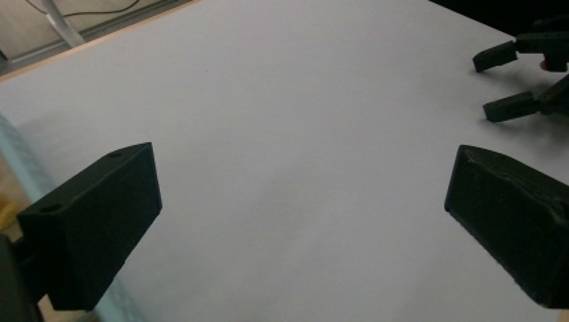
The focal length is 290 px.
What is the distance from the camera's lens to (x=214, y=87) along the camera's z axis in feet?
1.04

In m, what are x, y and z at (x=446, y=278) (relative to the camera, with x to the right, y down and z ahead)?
(0.120, 0.087, 0.214)

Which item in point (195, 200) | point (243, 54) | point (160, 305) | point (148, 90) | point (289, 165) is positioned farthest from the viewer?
point (243, 54)

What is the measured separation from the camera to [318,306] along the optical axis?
0.653 feet

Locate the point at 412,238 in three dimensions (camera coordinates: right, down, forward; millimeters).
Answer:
(102, 61, 231)

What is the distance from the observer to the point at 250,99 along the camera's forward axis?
30.9 centimetres

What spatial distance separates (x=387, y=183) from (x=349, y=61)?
0.563 feet

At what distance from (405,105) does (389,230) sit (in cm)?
14.8

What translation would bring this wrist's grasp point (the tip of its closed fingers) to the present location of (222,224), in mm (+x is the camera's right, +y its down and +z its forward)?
(-54, 54, 120)

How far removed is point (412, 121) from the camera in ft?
0.99

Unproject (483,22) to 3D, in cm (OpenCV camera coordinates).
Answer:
(32.4, -22.7, 47.0)

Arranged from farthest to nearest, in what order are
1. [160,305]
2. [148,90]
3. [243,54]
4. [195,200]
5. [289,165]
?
[243,54] > [148,90] > [289,165] > [195,200] > [160,305]

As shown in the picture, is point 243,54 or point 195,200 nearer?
point 195,200

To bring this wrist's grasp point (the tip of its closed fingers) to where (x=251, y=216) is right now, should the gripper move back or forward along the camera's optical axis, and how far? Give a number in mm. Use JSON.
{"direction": "forward", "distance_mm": 126}

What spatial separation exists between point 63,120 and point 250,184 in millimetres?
196

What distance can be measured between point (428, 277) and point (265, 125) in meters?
0.19

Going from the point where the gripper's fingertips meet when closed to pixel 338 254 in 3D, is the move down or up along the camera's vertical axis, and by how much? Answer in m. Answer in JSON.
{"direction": "down", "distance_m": 0.075}

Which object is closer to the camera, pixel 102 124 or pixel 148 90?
pixel 102 124

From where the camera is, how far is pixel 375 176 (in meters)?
0.26

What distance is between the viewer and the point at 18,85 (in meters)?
0.30

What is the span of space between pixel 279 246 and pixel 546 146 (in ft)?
0.96

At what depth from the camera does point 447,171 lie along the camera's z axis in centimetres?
27.0

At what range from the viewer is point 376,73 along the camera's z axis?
342 mm

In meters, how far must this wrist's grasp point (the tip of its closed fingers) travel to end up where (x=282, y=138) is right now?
0.17

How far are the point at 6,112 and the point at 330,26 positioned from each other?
379 millimetres

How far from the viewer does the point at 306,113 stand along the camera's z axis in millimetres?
302

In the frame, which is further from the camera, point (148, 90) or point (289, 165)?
point (148, 90)
